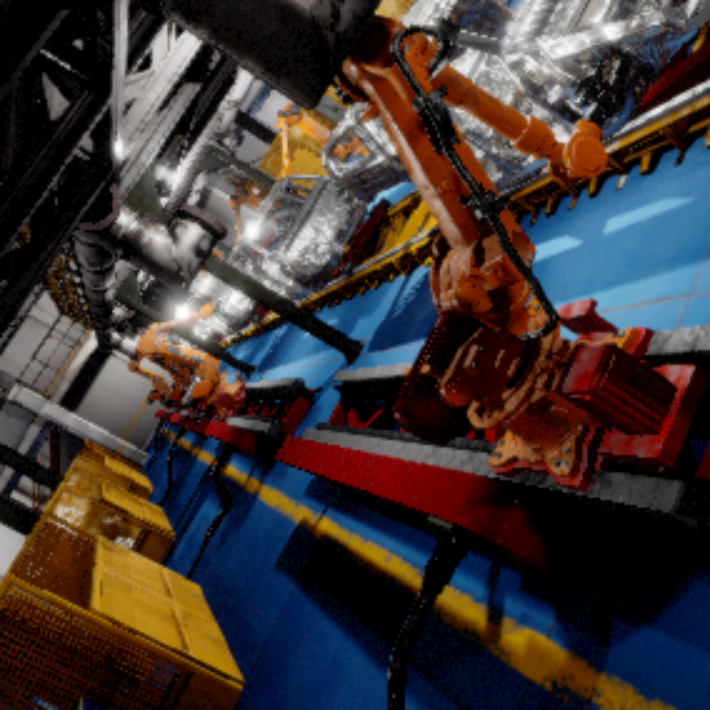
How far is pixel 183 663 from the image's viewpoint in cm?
723

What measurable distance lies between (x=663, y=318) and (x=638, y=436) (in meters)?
1.26

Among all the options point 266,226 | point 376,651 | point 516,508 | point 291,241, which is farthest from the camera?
point 266,226

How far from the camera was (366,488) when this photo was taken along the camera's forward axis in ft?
17.4

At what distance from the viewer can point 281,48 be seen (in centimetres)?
283

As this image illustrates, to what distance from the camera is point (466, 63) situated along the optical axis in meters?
7.88

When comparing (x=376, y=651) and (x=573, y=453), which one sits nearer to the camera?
(x=573, y=453)

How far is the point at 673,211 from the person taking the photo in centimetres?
487

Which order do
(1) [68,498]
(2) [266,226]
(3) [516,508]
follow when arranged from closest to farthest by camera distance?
(3) [516,508] < (1) [68,498] < (2) [266,226]

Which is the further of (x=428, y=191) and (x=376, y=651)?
(x=376, y=651)

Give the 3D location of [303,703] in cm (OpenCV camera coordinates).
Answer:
(-36, 248, 603)

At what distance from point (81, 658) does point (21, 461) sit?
17939mm

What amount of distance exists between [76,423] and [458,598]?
89.0 ft

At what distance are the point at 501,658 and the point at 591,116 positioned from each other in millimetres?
2846

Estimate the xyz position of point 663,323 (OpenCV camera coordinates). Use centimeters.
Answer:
(169, -19, 434)

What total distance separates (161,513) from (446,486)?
1479 centimetres

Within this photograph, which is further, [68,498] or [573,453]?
[68,498]

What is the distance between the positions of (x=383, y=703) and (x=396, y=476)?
1.34 metres

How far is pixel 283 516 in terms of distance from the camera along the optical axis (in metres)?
9.21

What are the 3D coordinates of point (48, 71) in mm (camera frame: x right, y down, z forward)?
(-2259, -2114, 5774)

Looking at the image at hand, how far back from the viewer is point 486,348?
11.2ft

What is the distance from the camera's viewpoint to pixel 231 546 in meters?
10.7

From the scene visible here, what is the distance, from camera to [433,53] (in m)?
3.79
